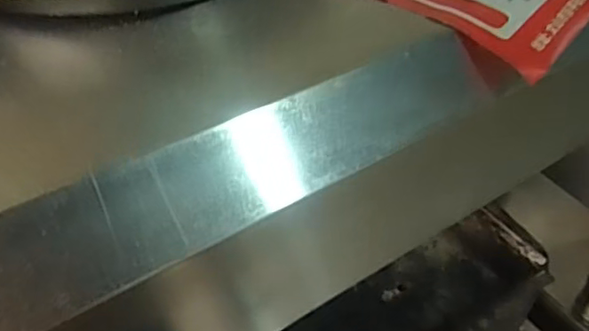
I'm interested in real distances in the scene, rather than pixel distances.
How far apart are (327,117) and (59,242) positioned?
0.097 metres

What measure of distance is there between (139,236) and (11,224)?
0.036 meters

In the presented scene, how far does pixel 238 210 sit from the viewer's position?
20.6 cm

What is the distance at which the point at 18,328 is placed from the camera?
180 mm

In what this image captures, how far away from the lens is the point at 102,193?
191 millimetres

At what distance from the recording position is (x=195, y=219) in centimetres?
20.1

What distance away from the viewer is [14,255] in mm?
180

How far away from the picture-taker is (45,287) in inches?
7.20

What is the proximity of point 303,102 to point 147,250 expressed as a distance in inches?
2.91

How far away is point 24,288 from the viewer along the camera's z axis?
0.593ft

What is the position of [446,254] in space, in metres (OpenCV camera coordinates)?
(0.207, 0.118, 0.837)

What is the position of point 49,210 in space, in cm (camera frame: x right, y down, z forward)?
(-7.1, 1.2, 18.4)

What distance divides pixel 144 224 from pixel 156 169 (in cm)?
1.7

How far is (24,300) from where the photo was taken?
7.11 inches

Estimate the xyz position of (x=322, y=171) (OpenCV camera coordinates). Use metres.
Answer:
(0.010, 0.001, 0.220)

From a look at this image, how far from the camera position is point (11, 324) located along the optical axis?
0.587 feet
